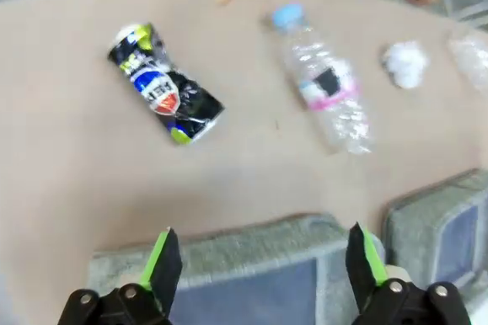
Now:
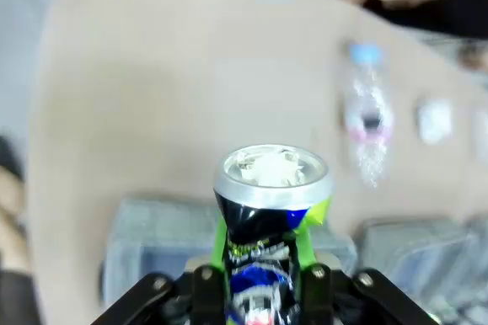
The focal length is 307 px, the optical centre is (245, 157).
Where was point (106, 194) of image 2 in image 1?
[71, 251]
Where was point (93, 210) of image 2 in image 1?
[65, 272]
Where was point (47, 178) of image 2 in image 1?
[13, 248]
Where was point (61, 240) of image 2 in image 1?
[46, 313]
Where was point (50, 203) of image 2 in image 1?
[23, 274]
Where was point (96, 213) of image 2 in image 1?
[69, 275]
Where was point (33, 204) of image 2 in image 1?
[8, 279]
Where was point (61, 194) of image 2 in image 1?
[29, 262]
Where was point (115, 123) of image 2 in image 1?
[57, 172]
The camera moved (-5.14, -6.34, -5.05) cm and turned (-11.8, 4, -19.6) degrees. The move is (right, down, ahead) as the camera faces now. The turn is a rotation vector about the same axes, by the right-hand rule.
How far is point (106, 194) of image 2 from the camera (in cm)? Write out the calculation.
Match in image 1: (71, 251)
Lens distortion: too large to triangulate
Depth ≈ 30.0 cm
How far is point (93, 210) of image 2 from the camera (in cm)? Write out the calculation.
Match in image 1: (65, 272)
Lens distortion: too large to triangulate
Depth ≈ 30.1 cm
